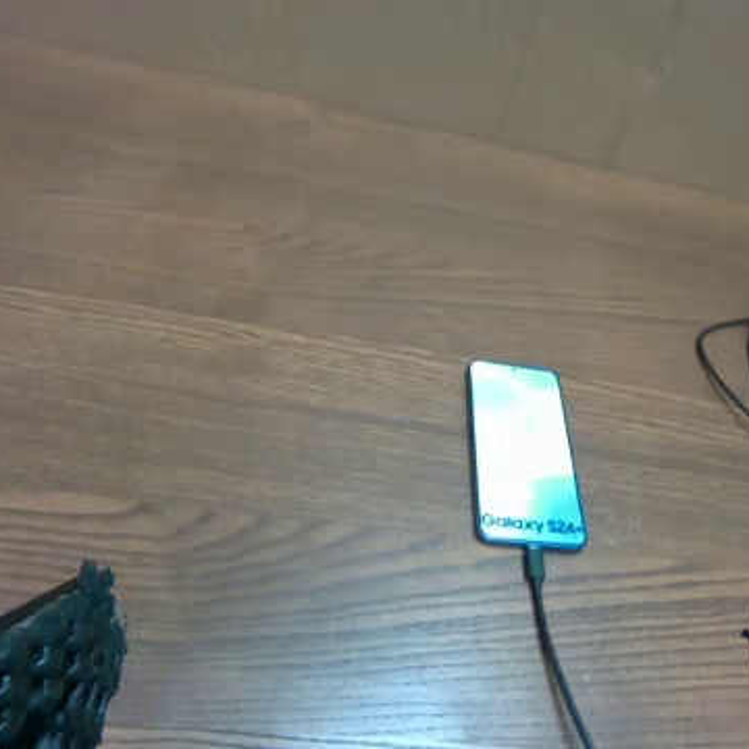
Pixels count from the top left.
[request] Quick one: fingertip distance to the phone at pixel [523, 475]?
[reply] 0.379 metres
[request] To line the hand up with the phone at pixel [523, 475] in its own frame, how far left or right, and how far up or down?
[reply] right: 0.054 metres; down: 0.196 metres
